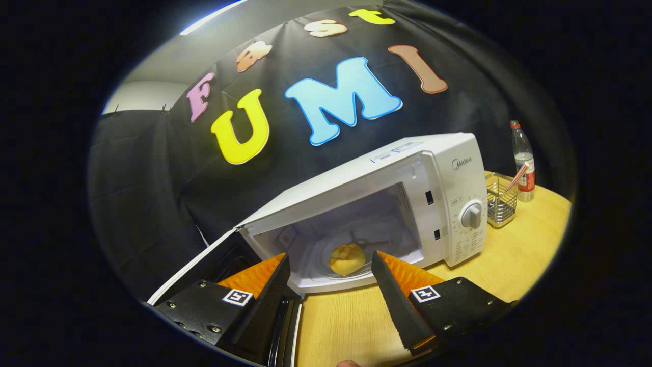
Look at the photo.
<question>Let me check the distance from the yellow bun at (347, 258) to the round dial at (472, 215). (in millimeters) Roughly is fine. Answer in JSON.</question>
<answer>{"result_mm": 216}</answer>
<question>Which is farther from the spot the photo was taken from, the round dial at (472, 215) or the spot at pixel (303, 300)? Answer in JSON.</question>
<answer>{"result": "spot at pixel (303, 300)"}</answer>
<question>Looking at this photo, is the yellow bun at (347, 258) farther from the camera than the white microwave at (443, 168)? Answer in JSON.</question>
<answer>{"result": true}</answer>
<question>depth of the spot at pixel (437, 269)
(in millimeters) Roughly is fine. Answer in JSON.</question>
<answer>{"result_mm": 218}</answer>
